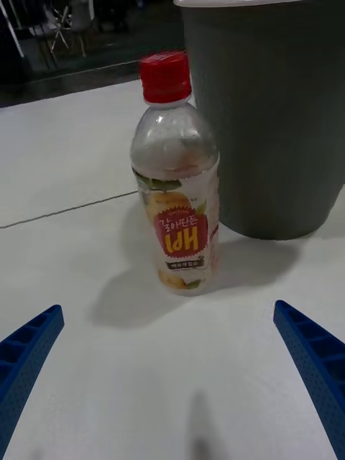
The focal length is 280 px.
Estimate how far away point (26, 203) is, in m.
0.45
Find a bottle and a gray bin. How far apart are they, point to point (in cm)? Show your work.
Bottle: pixel (175, 162), depth ≈ 19.5 cm
Gray bin: pixel (274, 98), depth ≈ 21.7 cm
Offset in the image plane ≈ 9.5 cm
Depth offset = 21.7 − 19.5 = 2.2 cm
Straight-line distance = √(offset in the image plane² + depth offset²) = √(9.5² + 2.2²) = 9.8 cm
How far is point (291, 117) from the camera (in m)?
0.23
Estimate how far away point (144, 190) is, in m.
0.22
